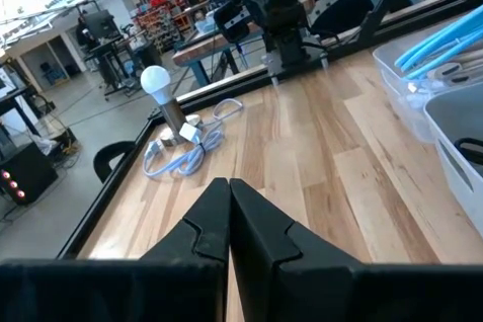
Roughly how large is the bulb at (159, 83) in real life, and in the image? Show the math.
Physical span ~ 7.7 cm
Edges: (145, 69), (172, 97)
Span in pixels = sqrt((172 - 145)**2 + (97 - 69)**2) = 39 px
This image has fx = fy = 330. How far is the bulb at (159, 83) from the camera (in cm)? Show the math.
Depth = focal length * physical span / span in pixels = 330 * 7.7 / 39 = 65.2 cm
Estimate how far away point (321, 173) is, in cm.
38.9
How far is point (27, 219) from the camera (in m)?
3.137
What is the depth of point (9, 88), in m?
4.321
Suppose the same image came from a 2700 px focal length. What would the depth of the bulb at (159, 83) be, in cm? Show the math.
Depth = focal length * physical span / span in pixels = 2700 * 7.7 / 39 = 533.1 cm
